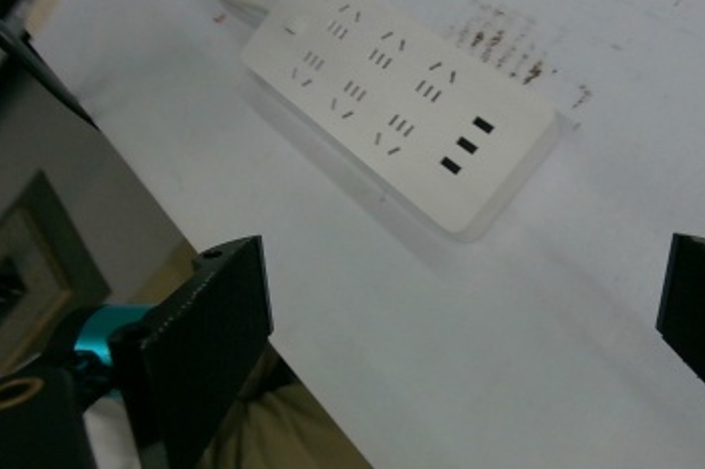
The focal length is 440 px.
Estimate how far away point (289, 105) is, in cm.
32.5
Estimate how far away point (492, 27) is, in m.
0.279
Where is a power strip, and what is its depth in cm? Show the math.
Pixel: (448, 129)
Endpoints: (354, 156), (439, 39)
Size in pixels = sqrt((439 - 354)^2 + (156 - 39)^2) = 145 px
Actual size: about 8.5 cm
Distance from the camera = focal length * actual size / size in pixels = 440 * 8.5 / 145 = 25.8 cm
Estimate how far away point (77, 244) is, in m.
1.498
